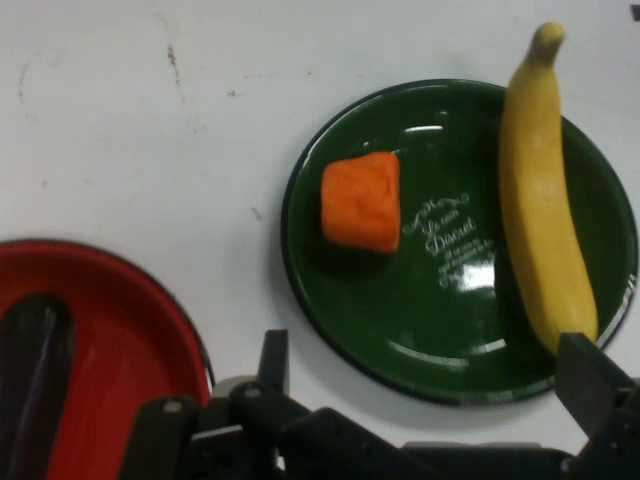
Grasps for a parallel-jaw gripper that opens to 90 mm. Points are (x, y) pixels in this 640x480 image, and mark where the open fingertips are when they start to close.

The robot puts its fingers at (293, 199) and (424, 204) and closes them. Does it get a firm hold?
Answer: Yes

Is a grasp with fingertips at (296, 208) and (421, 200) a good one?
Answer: Yes

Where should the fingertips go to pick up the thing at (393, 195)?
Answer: [[306, 210], [411, 209]]

